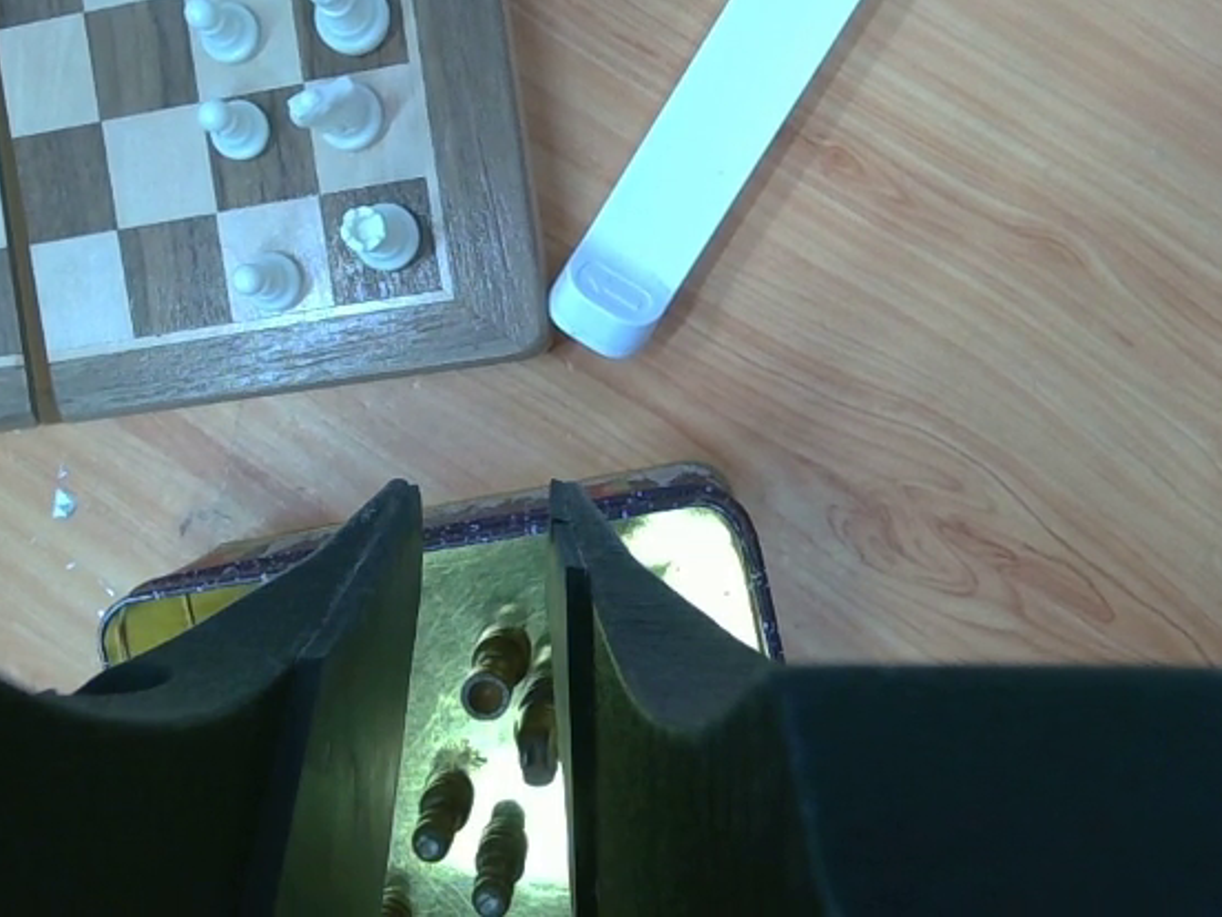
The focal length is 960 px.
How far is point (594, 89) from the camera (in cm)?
27.4
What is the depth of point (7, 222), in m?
0.272
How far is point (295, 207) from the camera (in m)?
0.261
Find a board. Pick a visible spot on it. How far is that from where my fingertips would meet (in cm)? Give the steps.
Where the fingertips would meet: at (482, 505), depth ~ 14.9 cm
Board: at (153, 213), depth ~ 26.6 cm
Forward = object depth - fingertip depth = 26.6 - 14.9 = 11.7 cm
Right of the fingertips ~ -9.7 cm
Down from the fingertips ~ -6.6 cm
Straight-line distance = sqrt(forward**2 + right**2 + down**2) = sqrt(11.7**2 + (-9.7)**2 + (-6.6)**2) = 16.6 cm
